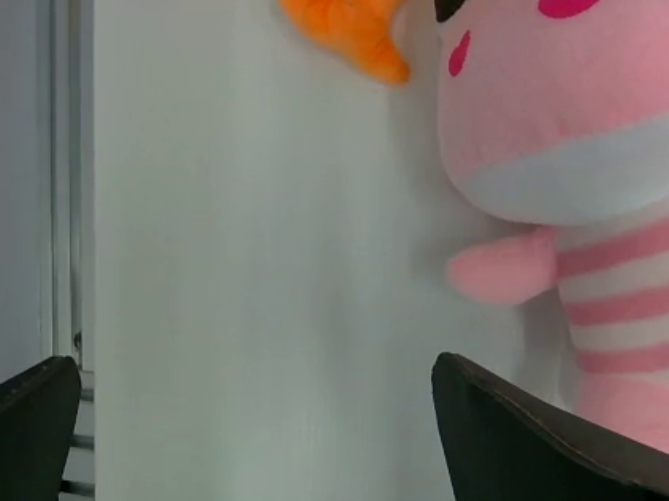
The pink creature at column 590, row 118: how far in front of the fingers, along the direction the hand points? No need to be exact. Around 7 cm
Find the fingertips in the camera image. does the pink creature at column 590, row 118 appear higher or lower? Higher
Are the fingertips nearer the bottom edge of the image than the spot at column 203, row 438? No
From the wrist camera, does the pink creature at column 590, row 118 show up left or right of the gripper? Right
